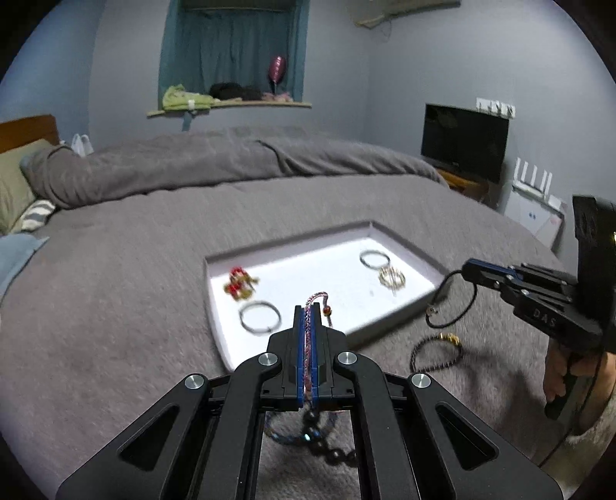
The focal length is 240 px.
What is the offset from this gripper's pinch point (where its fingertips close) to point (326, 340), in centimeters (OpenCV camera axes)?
(0.8, 0.0, -4.1)

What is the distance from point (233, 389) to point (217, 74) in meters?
3.016

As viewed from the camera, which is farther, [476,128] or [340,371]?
[476,128]

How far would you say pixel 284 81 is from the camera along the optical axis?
2214mm

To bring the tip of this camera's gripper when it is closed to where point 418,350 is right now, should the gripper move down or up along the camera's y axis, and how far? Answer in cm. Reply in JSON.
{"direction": "down", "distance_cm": 6.7}

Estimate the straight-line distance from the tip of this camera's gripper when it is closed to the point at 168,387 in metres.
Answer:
0.165

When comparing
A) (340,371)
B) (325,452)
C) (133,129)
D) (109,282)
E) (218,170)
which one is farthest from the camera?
(133,129)

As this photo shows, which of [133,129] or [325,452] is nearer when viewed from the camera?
[325,452]

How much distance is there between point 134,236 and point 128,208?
217 millimetres

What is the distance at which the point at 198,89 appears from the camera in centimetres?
200.1

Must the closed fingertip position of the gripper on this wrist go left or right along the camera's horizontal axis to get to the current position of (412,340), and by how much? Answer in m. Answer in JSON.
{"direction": "right", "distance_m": 0.114}

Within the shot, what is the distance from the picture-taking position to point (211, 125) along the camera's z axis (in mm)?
1857

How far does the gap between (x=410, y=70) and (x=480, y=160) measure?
47.48 inches

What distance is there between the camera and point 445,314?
0.259 meters

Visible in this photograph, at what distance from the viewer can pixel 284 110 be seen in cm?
204.8

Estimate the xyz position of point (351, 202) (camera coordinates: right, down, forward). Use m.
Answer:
(0.112, -0.132, 0.596)

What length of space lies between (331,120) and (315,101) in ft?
0.950

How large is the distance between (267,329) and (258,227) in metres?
0.253

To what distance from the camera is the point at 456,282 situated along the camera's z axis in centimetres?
31.3

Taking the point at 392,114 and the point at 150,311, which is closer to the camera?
the point at 150,311

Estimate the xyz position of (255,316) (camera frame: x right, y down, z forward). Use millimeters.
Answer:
(-61, 72, 264)

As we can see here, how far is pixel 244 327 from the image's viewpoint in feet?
0.818

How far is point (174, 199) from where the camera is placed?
1.921 feet

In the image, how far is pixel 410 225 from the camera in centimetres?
48.8

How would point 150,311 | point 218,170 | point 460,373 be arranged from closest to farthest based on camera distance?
point 460,373 < point 150,311 < point 218,170

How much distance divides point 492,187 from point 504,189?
0.097 metres

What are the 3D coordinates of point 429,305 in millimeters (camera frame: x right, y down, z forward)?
(154, 65, 267)
